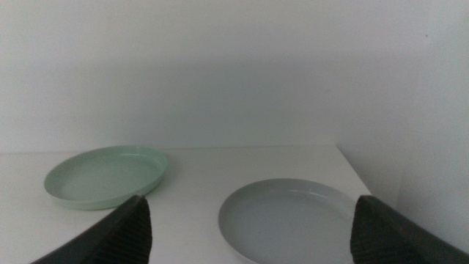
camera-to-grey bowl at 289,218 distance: 17.3 in
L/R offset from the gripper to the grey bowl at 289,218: 2.5 in to the right
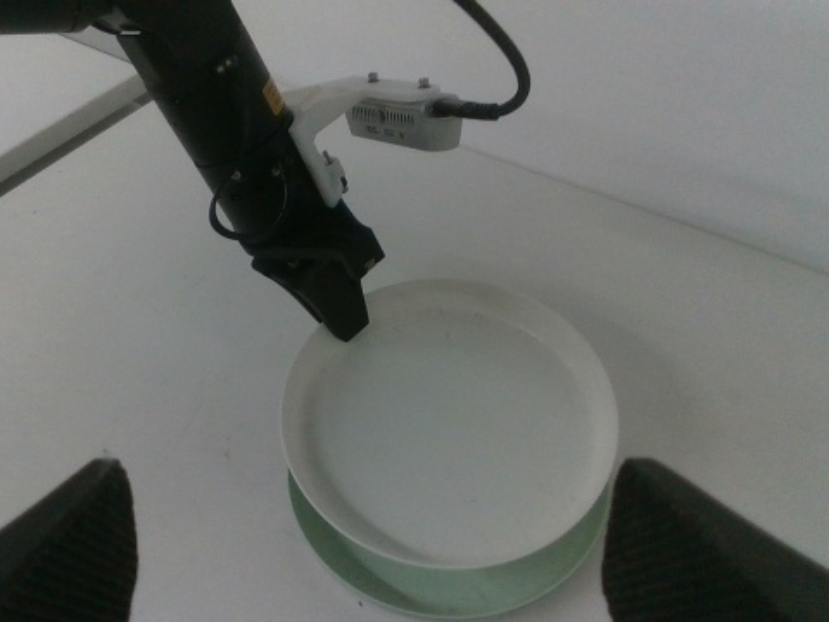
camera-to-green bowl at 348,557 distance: 17.4 in
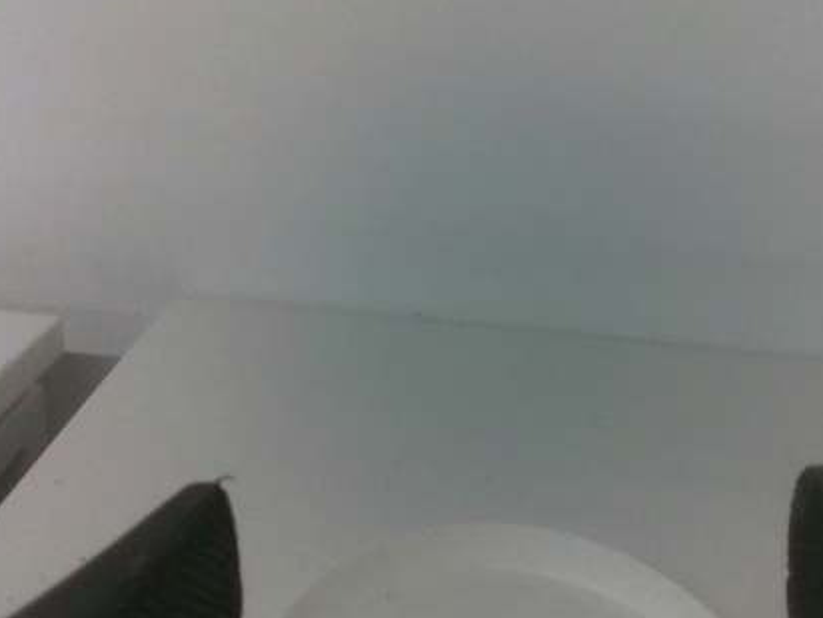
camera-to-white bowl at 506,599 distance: 15.6 in
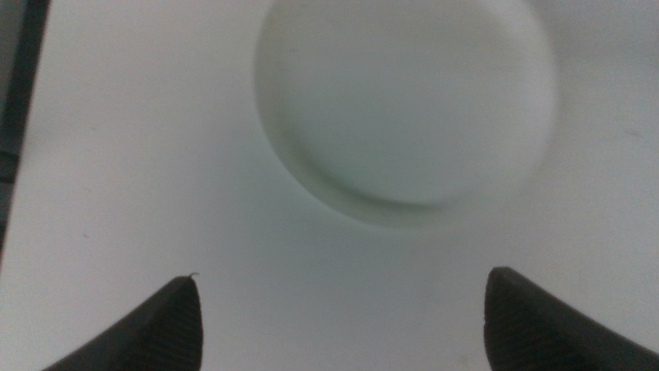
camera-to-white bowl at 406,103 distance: 12.0 in
